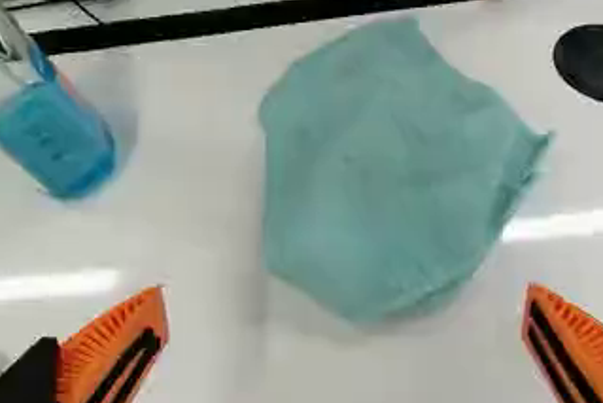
How wide is the green towel, so I know how far to open the claw in cm? Format: JSON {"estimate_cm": 20.9}
